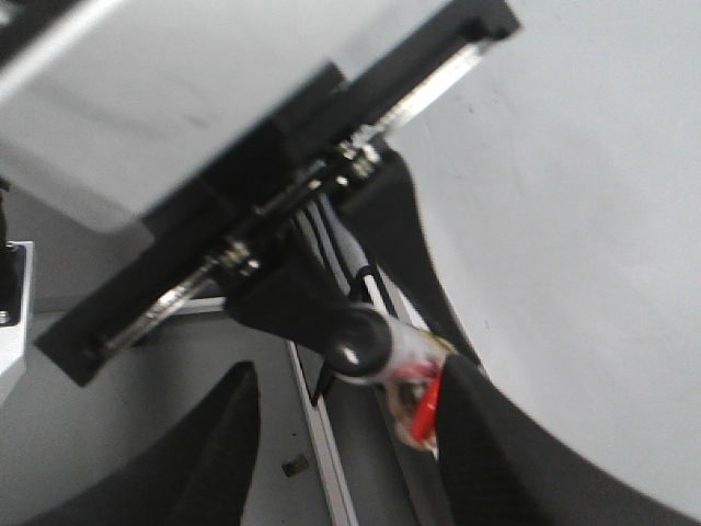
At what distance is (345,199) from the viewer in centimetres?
14.2

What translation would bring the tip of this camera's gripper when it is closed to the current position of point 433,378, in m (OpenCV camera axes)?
(0.020, 0.002, 0.026)

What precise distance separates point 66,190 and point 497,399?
0.073 meters

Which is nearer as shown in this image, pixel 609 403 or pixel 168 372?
pixel 609 403

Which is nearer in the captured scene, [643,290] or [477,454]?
[477,454]

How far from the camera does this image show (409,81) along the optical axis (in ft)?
0.480

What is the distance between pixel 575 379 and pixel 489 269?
0.092 m

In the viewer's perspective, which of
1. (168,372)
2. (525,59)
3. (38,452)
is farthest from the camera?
(168,372)

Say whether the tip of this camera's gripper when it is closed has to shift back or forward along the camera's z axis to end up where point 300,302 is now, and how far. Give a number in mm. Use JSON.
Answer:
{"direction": "forward", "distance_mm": 33}

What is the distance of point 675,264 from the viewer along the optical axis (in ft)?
0.770

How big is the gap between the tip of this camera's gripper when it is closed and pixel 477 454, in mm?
35

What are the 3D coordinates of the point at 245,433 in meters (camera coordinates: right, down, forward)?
(-0.019, 0.032, 0.094)

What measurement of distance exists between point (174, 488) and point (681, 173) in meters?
0.236

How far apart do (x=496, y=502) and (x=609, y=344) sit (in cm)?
21.9

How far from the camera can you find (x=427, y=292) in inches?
6.23

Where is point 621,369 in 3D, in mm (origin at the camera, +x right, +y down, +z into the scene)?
(130, 58, 264)

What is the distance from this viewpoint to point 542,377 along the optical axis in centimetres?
31.7

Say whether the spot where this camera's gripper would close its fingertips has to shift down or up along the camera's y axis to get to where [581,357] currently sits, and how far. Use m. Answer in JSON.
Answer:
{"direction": "down", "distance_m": 0.025}

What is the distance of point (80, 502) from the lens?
2.58 inches

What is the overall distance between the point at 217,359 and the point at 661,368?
1.093 m

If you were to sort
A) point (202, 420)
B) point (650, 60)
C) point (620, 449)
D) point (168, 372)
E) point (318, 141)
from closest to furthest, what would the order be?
point (202, 420), point (318, 141), point (650, 60), point (620, 449), point (168, 372)

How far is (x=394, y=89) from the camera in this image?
14.4cm

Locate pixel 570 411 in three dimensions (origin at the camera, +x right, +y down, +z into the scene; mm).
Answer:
(119, 88, 298)

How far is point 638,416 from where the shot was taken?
0.258 meters

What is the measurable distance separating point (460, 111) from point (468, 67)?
0.748ft

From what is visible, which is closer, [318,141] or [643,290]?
[318,141]

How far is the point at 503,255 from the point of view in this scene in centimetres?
34.3
